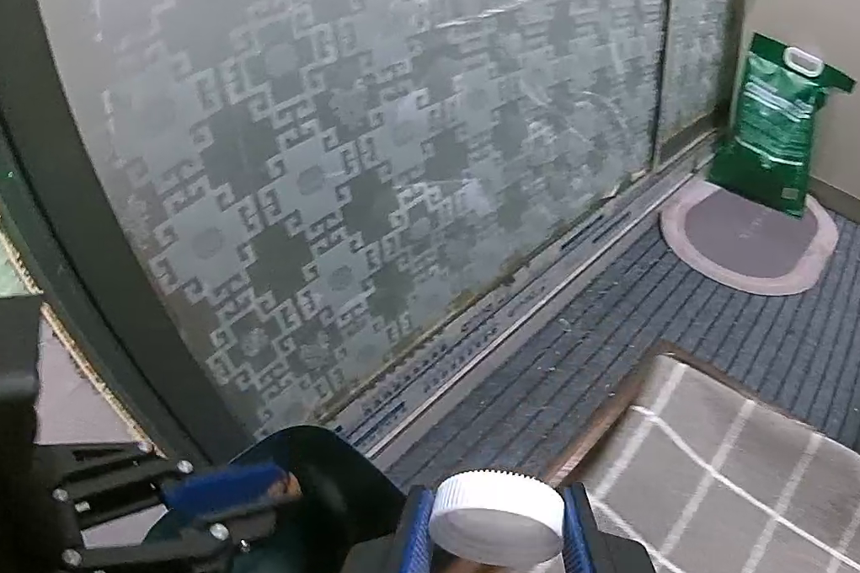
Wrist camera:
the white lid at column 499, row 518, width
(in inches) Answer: 1.1 in.
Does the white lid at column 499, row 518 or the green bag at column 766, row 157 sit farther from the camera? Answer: The green bag.
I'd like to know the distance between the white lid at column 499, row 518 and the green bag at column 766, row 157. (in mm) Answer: 1263 mm.
